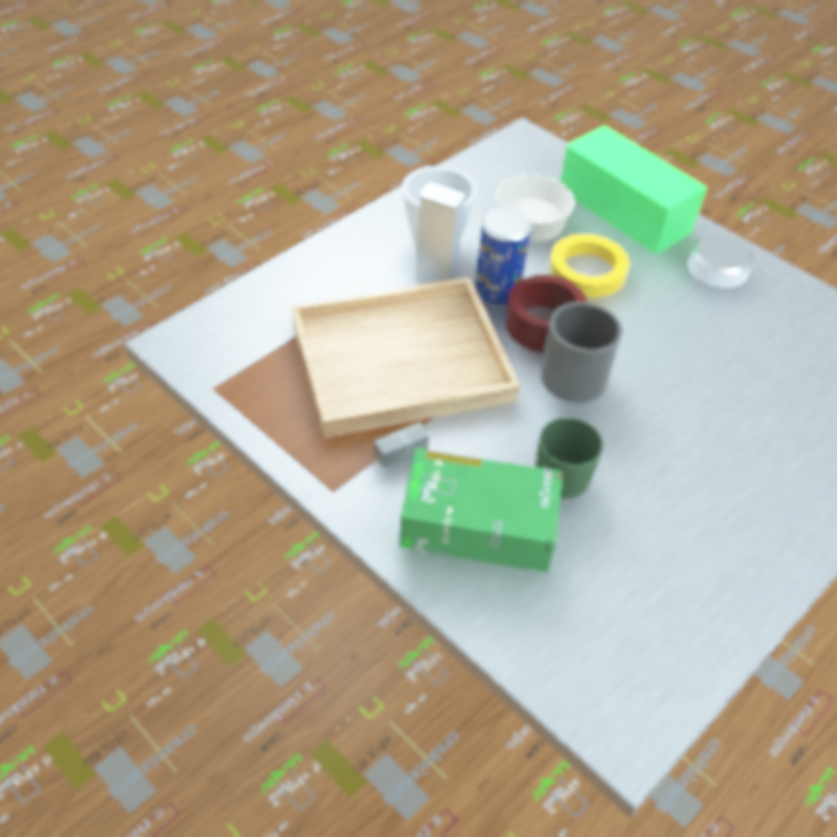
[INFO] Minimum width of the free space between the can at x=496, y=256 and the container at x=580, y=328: 11 cm
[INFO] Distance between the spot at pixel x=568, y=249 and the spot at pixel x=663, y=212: 14 cm
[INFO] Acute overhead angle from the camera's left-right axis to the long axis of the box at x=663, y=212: 50°
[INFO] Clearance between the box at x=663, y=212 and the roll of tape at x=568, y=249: 5 cm
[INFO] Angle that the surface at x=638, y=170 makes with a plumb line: 89°
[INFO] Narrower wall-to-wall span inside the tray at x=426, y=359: 19 cm
